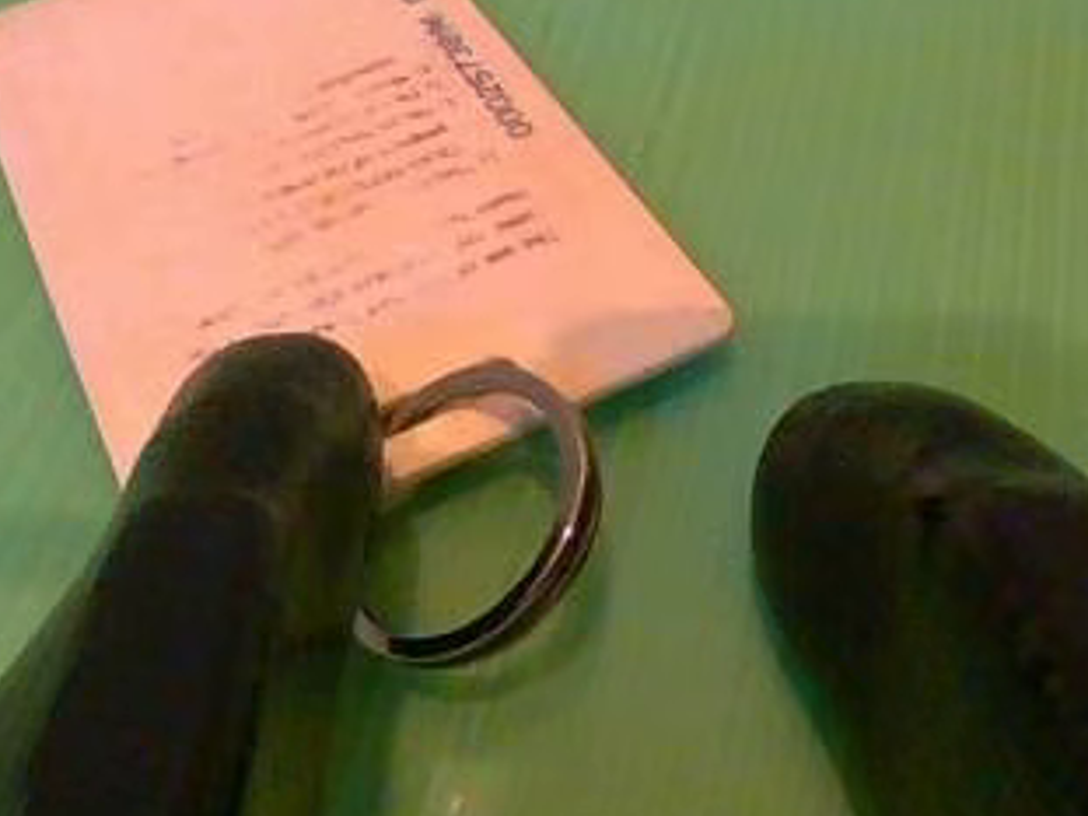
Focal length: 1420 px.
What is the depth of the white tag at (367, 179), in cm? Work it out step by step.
True span ~ 5.1 cm
Edge pixels: (51, 296), (560, 109)
Span in pixels = sqrt((560 - 51)**2 + (296 - 109)**2) = 542 px
Distance from the camera = focal length * true span / span in pixels = 1420 * 5.1 / 542 = 13.4 cm
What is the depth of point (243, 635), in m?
0.068
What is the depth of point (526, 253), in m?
0.124
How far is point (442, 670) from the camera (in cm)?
10.7
